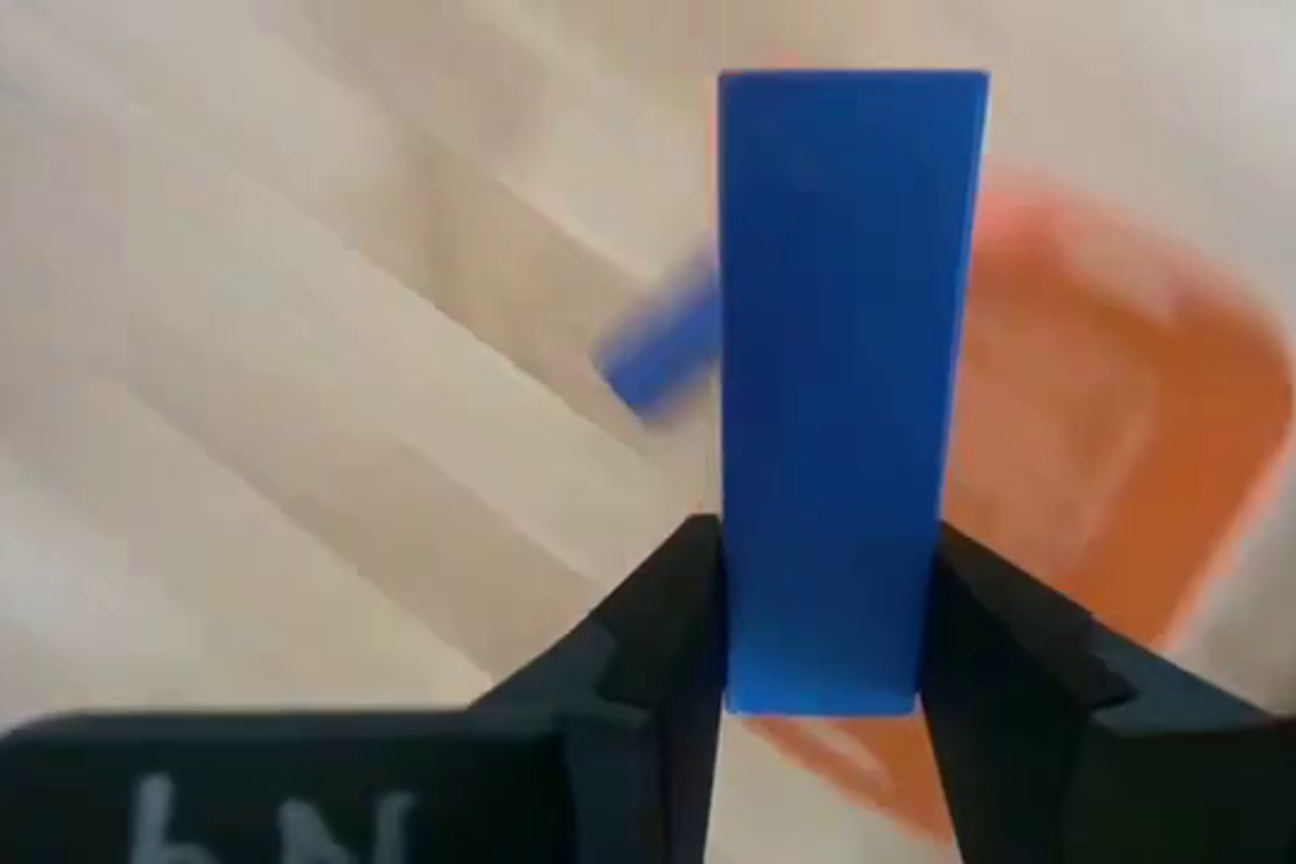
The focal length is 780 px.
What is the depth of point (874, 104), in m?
0.071
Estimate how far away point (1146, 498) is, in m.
0.217
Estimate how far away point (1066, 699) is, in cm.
6.0
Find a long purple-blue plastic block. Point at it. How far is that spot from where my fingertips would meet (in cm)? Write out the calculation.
Where the fingertips would meet: at (814, 557), depth ≈ 10.9 cm
Long purple-blue plastic block: at (848, 385), depth ≈ 8.1 cm
Forward = object depth - fingertip depth = 8.1 - 10.9 = -2.8 cm
Right of the fingertips ≈ 0.1 cm
Down from the fingertips ≈ -2.3 cm
Straight-line distance = sqrt(forward^2 + right^2 + down^2) = sqrt((-2.8)^2 + 0.1^2 + (-2.3)^2) = 3.6 cm
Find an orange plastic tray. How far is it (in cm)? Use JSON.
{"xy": [1162, 457], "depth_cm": 21.7}
